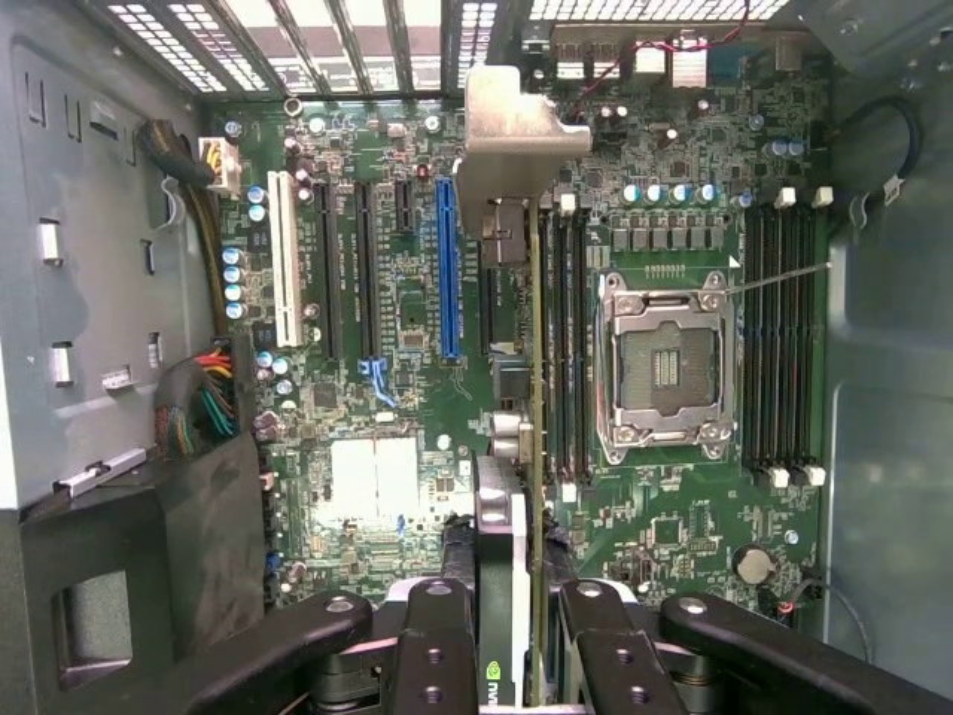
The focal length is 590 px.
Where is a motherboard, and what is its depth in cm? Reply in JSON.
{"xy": [387, 478], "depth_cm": 31.1}
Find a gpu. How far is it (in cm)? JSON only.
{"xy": [504, 545], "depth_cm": 12.8}
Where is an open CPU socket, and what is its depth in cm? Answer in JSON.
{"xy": [664, 365], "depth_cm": 31.4}
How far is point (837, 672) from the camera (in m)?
0.080
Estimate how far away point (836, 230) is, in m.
0.311
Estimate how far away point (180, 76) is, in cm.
25.8
